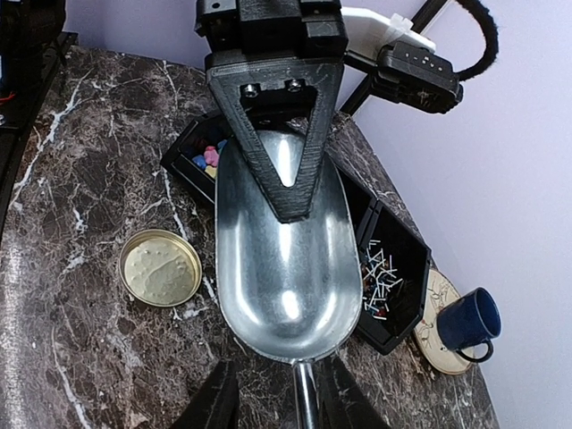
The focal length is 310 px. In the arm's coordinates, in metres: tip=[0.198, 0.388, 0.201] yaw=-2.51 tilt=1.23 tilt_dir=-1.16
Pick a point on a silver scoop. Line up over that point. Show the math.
Silver scoop: pixel (289, 277)
Going straight down, the gripper lands at: (167, 402)
Gap right in the picture ≈ 0.011 m
Gap up in the picture ≈ 0.044 m
Picture right, in the arm's axes = (cos(yaw), sin(yaw)) = (cos(-2.51), sin(-2.51)) = (-0.807, -0.590)
Picture up, in the arm's axes = (-sin(yaw), cos(yaw)) = (0.590, -0.807)
Move = gap right × picture right + gap up × picture up = 0.011 × (-0.807, -0.590) + 0.044 × (0.590, -0.807) = (0.017, -0.042) m
Goal = tip + move = (0.198, 0.388) + (0.017, -0.042) = (0.215, 0.346) m
Distance to move = √(0.017² + (-0.042)²) = 0.045 m
Lined up already (within 0.02 m)? 0.045 ≥ 0.02, so no
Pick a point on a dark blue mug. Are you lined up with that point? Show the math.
Dark blue mug: pixel (469, 322)
Going straight down, the gripper lands at: (167, 402)
Gap right in the picture ≈ 0.402 m
Gap up in the picture ≈ 0.107 m
Picture right, in the arm's axes = (cos(yaw), sin(yaw)) = (cos(-2.51), sin(-2.51)) = (-0.807, -0.590)
Picture up, in the arm's axes = (-sin(yaw), cos(yaw)) = (0.590, -0.807)
Move = gap right × picture right + gap up × picture up = 0.402 × (-0.807, -0.590) + 0.107 × (0.590, -0.807) = (-0.261, -0.324) m
Goal = tip + move = (0.198, 0.388) + (-0.261, -0.324) = (-0.063, 0.064) m
Distance to move = √((-0.261)² + (-0.324)²) = 0.416 m
Lined up (within 0.02 m)? 0.416 ≥ 0.02, so no
